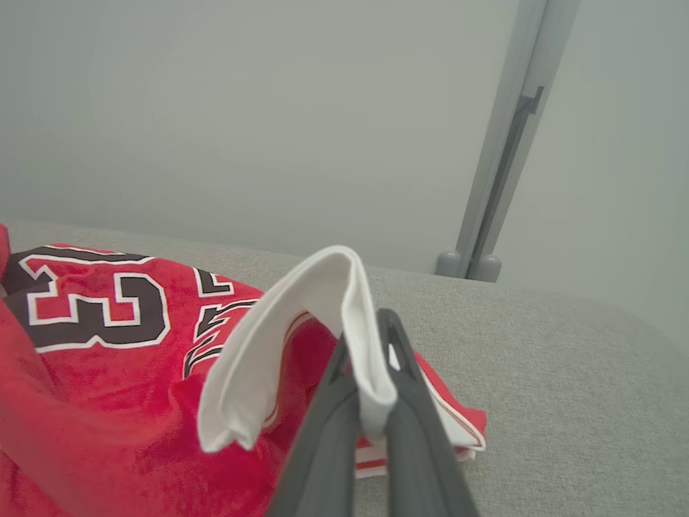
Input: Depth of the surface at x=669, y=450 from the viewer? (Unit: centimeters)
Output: Around 21.7 centimeters.
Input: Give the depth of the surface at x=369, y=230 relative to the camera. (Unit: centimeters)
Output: Maybe 62.9 centimeters.
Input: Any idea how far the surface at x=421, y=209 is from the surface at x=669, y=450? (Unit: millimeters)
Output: It's about 435 millimeters.
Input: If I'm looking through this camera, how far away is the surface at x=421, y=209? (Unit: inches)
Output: Around 23.5 inches.
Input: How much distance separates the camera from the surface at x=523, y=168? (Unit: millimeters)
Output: Maybe 543 millimeters.
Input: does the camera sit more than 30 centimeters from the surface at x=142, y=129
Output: Yes
